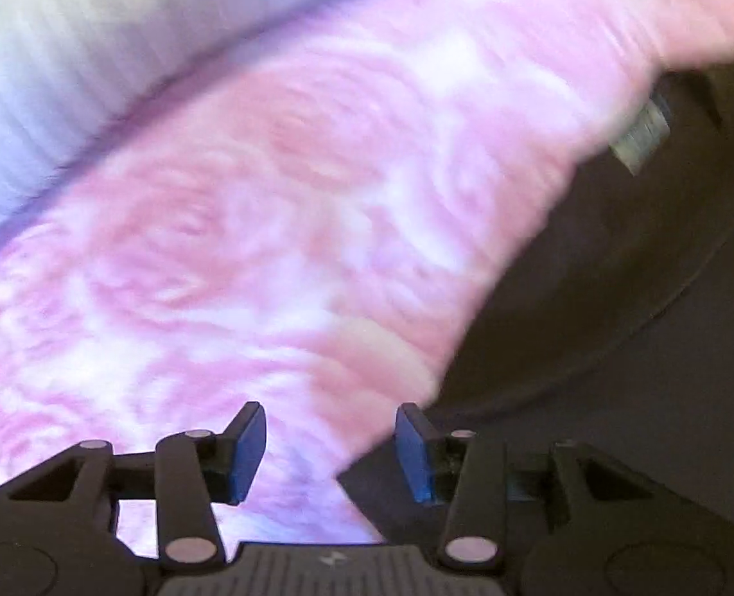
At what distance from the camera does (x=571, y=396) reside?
180 millimetres

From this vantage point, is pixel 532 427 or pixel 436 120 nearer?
pixel 532 427

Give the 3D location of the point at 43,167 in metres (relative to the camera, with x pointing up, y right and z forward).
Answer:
(0.086, -0.208, 0.249)

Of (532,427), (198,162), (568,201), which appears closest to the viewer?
(532,427)

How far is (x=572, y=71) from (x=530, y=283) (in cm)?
14.7

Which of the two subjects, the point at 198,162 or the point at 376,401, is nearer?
the point at 376,401

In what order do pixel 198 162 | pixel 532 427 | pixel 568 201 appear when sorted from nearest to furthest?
pixel 532 427 < pixel 568 201 < pixel 198 162

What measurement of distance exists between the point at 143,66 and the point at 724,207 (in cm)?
34.5

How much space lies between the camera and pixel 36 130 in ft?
0.746

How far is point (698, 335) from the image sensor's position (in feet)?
0.583

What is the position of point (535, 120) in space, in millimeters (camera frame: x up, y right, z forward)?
(96, 93, 236)

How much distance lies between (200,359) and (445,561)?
0.192m

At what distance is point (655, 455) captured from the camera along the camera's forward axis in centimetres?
16.5

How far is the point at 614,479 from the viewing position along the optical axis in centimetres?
7.9

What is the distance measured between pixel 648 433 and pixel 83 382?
284 millimetres

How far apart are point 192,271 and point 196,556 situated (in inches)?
8.00

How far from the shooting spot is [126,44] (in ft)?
0.751

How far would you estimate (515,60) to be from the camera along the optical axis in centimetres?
25.3

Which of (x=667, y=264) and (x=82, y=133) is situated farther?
(x=82, y=133)

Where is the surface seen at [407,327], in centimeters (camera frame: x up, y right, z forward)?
(-1.3, 1.8, 21.7)

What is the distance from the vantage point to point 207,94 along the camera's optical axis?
0.911 ft

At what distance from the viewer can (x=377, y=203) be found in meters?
0.236
